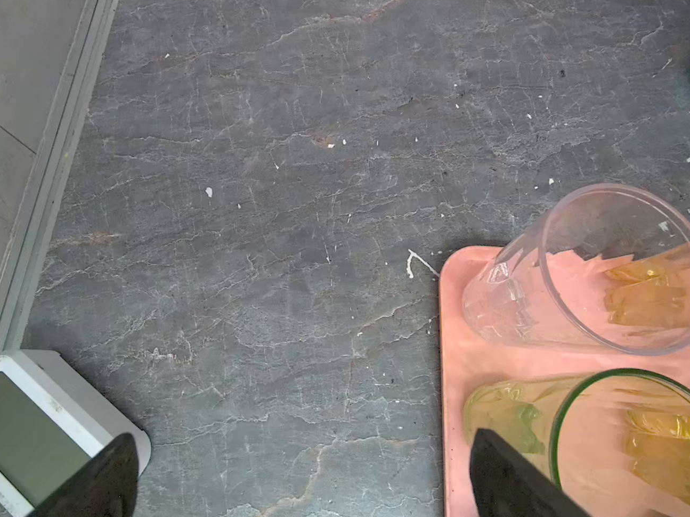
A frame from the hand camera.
The spot at pixel (x=459, y=64): more than 100cm from the lens or not? No
Is the spot at pixel (x=557, y=391) more in the foreground than the spot at pixel (x=270, y=97)? Yes
How much distance separates the camera from the spot at pixel (x=97, y=246)? I need it in centimeters. Tell me briefly. About 31.9cm from the camera.
Quick one: depth of the spot at pixel (x=430, y=29)? I need it in centimeters. Tell me briefly. About 41.0cm.
Looking at this photo, what's the depth of the spot at pixel (x=331, y=175)? I need it in centimeters. Tell me briefly. The spot at pixel (x=331, y=175) sits about 35.5cm away.
